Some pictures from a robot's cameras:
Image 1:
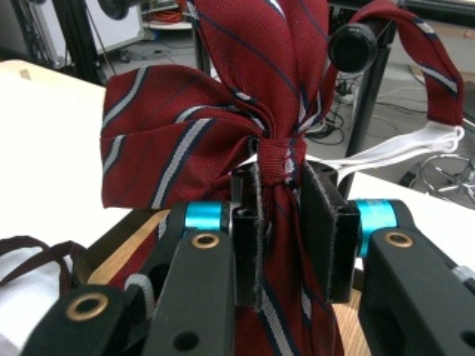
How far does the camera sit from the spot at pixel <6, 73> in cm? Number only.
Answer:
53.2
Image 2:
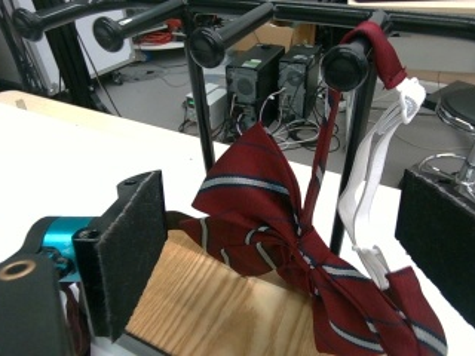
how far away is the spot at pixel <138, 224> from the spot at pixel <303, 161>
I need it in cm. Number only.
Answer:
145.9
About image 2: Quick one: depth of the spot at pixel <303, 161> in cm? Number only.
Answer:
150.2
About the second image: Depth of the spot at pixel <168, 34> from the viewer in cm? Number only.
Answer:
263.9
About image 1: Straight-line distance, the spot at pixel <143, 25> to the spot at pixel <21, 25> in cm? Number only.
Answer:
162.6
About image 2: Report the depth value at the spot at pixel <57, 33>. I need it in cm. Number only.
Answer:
117.6
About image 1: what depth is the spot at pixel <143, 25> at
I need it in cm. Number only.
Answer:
250.0
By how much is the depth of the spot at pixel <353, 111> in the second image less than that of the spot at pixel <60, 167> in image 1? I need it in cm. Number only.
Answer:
19.6
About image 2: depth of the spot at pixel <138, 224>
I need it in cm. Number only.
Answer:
8.5
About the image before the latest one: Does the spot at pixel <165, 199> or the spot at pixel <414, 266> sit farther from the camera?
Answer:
spot at pixel <165, 199>
